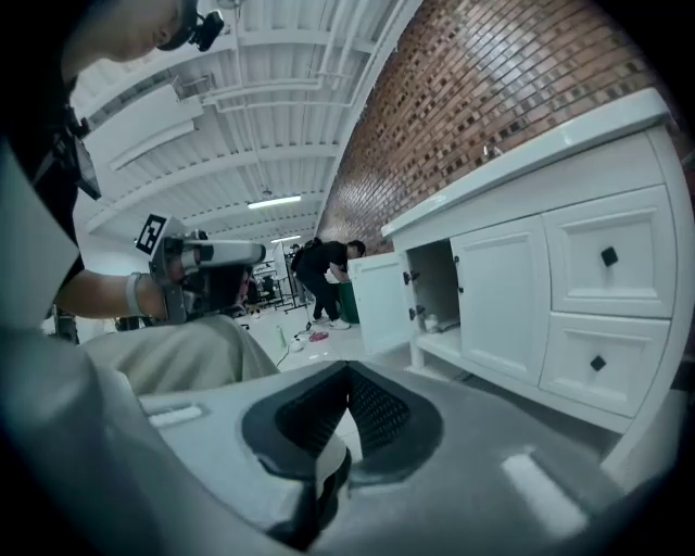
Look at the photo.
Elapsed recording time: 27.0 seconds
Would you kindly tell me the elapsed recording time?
27.0 seconds
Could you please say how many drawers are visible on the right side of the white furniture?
Two drawers
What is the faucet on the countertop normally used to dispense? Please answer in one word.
Water
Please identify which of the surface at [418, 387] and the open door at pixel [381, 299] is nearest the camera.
Pretty sure it's the surface at [418, 387].
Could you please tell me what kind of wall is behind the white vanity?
The white vanity is next to a brick wall.
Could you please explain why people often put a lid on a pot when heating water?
A lid traps heat, so the water warms up faster.
